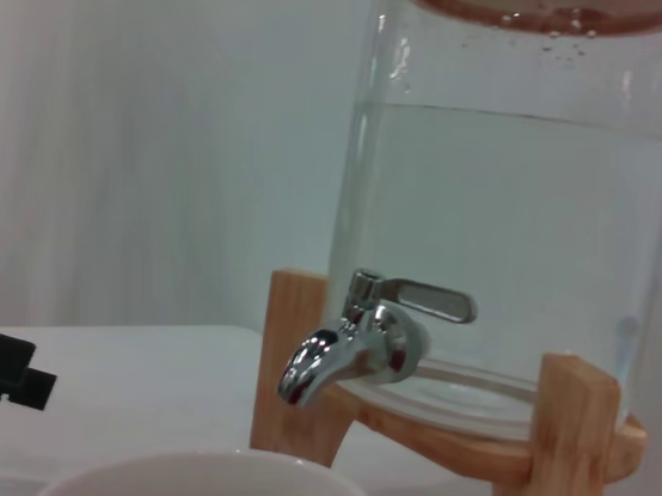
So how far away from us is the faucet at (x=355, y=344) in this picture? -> 0.307 metres
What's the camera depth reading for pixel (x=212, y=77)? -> 0.923 metres
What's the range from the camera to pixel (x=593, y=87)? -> 0.294 metres
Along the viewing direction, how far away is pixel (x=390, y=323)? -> 0.312 metres
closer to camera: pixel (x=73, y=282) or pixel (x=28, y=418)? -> pixel (x=28, y=418)
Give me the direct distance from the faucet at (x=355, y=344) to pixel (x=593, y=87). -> 0.142 metres
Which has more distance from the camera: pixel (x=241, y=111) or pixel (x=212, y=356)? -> pixel (x=241, y=111)
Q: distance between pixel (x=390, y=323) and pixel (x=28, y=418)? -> 0.345 metres
